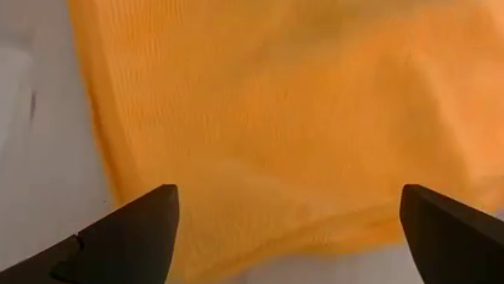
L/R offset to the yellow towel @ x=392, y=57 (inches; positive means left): -2.1
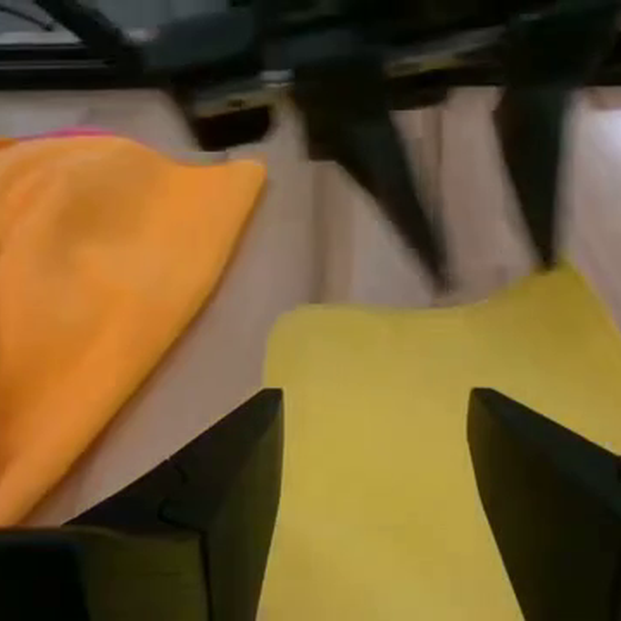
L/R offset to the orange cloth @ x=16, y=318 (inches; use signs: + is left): +5.7
